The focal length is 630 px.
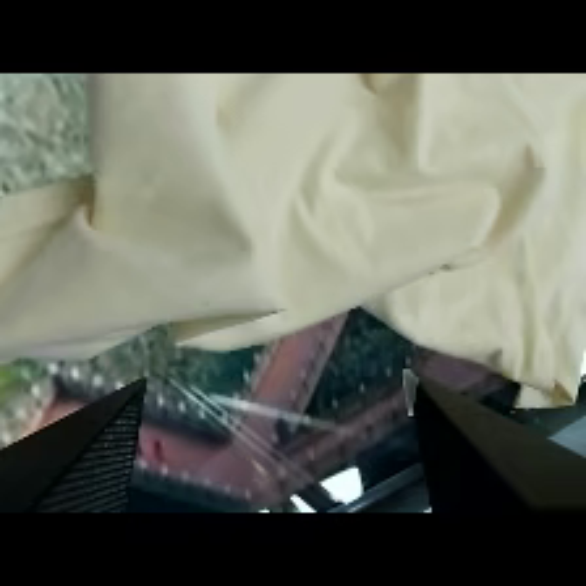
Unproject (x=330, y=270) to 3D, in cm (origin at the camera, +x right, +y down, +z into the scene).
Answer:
(3.1, -1.7, 34.0)

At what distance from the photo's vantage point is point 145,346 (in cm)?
30.1

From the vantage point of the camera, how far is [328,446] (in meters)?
0.372

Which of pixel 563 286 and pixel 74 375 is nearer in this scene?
pixel 74 375

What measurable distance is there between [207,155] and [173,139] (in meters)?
0.017

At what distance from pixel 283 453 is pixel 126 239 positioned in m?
0.156

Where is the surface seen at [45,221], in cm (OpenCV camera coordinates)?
(-9.5, -3.4, 26.3)

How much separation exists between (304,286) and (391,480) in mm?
151

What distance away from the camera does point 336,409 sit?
0.370 meters

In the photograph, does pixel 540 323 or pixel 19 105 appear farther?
pixel 540 323

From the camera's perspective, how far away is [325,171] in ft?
1.077

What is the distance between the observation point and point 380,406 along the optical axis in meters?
0.389

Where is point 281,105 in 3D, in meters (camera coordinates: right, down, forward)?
(0.004, -0.097, 0.310)

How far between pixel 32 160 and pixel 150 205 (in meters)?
0.052

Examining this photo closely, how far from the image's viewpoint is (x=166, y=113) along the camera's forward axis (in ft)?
0.902

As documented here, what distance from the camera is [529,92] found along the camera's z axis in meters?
0.387

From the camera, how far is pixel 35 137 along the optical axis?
0.257m

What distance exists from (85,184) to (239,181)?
2.77 inches

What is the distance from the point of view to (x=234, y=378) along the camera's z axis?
1.083 feet

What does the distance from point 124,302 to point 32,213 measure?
0.171 feet
